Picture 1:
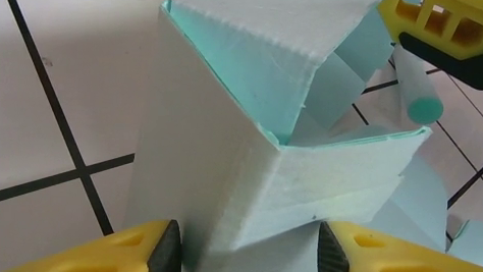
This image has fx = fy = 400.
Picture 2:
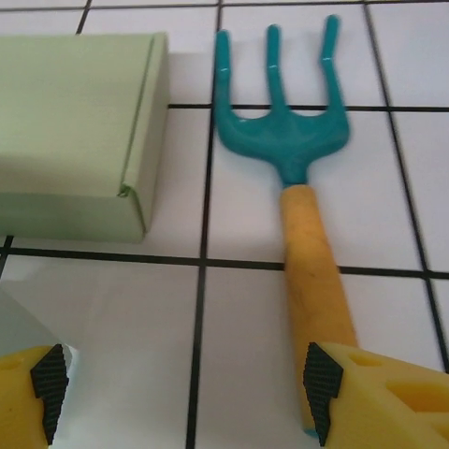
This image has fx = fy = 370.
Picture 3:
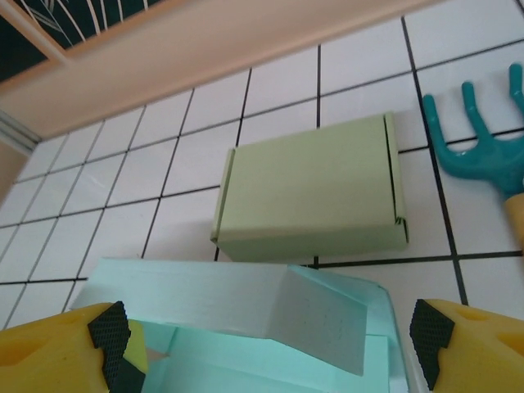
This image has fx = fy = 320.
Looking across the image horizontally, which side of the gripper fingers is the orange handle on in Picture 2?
right
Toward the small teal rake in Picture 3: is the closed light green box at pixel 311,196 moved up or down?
up
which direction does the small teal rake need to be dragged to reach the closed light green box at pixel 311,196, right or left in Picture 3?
left
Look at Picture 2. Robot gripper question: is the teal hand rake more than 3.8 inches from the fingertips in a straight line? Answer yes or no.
Yes.
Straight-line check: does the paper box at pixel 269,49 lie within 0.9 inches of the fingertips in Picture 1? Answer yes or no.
No.
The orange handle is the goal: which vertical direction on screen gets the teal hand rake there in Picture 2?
down
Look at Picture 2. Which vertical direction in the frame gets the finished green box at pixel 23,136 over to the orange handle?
down
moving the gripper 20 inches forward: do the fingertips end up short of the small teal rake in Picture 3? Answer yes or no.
No.
